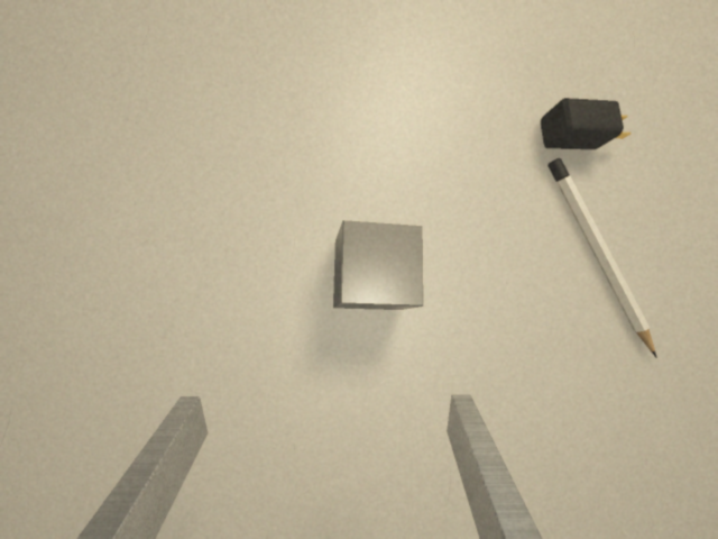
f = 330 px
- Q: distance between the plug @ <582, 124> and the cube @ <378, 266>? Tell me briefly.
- Looks like 16.9 cm.
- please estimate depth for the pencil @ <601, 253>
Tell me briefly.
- Roughly 21.9 cm.
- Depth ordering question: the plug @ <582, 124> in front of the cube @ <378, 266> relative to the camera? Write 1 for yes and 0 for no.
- 0
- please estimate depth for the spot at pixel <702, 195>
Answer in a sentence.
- It's about 25.0 cm away.
